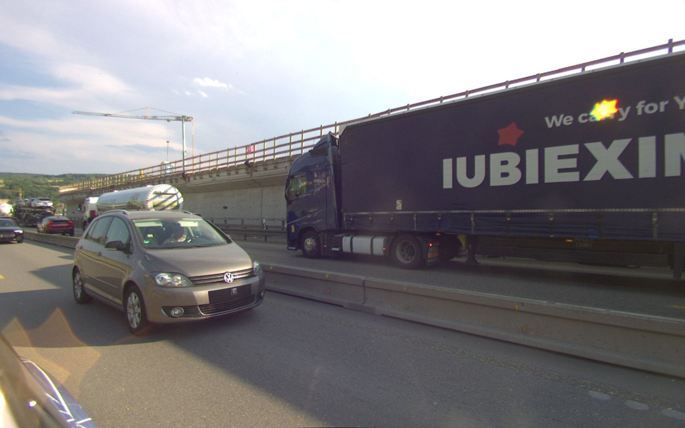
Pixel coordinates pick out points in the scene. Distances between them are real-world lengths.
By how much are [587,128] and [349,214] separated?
235 inches

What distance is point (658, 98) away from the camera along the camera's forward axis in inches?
238

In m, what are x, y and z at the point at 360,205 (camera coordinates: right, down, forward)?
(0.67, -0.19, 10.20)

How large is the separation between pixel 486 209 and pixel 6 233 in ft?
85.4

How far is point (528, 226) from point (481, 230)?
3.12ft

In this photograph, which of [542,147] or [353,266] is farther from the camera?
[353,266]

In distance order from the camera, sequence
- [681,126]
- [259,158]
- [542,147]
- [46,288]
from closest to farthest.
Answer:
1. [681,126]
2. [542,147]
3. [46,288]
4. [259,158]

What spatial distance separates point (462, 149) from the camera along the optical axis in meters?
8.23

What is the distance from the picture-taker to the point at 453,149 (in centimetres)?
837

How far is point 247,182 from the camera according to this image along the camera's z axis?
25643 mm

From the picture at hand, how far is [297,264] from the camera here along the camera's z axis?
10.7m

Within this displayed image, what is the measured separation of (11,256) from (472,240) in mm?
17316

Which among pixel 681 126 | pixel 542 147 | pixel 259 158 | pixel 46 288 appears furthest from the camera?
pixel 259 158

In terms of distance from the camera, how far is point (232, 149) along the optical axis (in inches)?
1033

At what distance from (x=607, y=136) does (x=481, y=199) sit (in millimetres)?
2483

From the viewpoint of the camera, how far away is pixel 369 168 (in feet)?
32.8

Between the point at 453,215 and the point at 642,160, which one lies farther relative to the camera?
the point at 453,215

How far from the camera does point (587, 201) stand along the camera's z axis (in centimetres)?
670

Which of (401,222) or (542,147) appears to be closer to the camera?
(542,147)

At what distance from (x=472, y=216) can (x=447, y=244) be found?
3.55ft

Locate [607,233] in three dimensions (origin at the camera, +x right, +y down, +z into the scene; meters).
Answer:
(4.91, 0.37, 6.46)

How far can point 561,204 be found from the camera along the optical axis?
696cm

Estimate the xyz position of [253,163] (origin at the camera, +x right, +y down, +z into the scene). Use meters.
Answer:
(-5.80, -3.29, 24.68)
